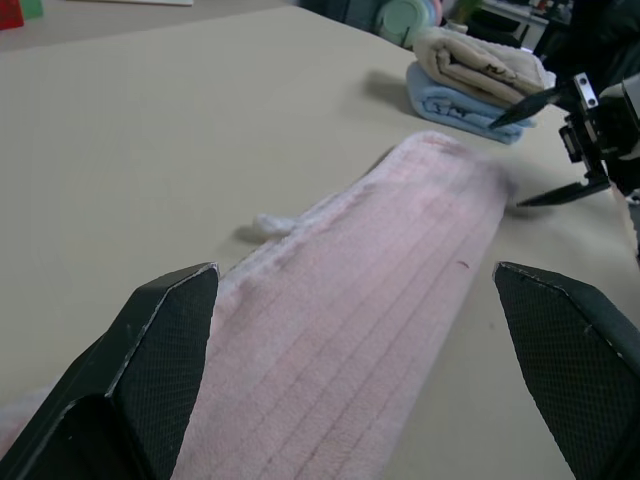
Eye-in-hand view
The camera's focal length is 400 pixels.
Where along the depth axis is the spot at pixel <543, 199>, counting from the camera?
Close to 34.4 centimeters.
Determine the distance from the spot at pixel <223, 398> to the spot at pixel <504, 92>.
They're about 45.9 centimeters apart.
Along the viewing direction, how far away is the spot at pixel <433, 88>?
Maybe 46.4 centimeters.
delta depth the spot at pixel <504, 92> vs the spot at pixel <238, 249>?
Something like 22.5 centimeters.
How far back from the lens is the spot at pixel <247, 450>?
15.3 centimeters or so.
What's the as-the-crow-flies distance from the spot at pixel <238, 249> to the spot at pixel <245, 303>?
Around 4.2 centimeters, point to point.
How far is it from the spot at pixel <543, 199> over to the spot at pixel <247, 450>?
Roughly 31.8 centimeters.
